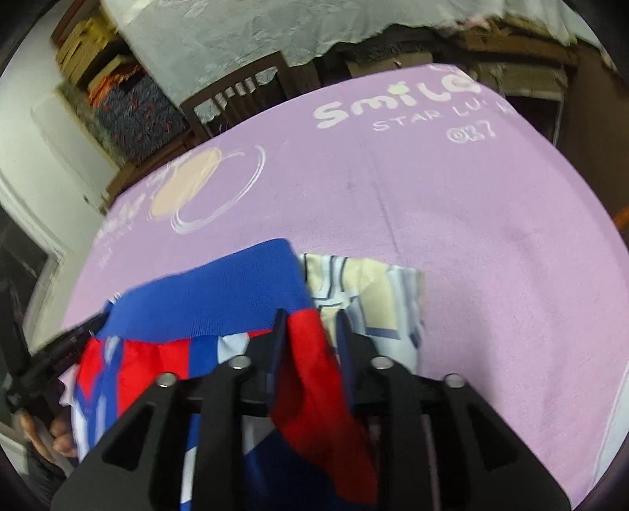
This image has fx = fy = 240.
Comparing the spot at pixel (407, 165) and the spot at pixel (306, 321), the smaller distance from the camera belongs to the spot at pixel (306, 321).
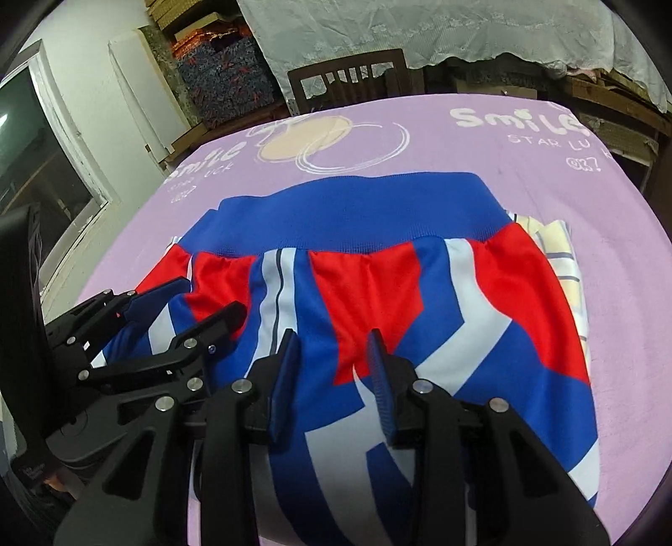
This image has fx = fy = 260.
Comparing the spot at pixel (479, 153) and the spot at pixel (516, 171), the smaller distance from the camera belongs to the spot at pixel (516, 171).
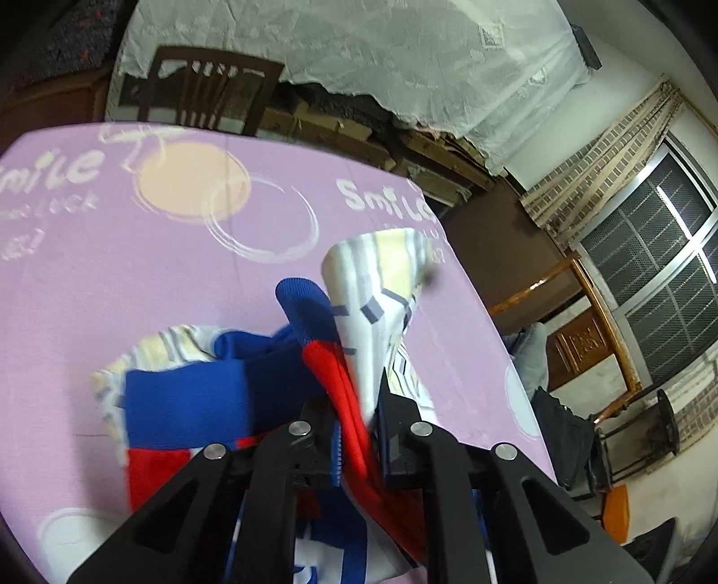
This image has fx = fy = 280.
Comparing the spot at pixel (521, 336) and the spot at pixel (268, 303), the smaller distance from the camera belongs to the spot at pixel (268, 303).
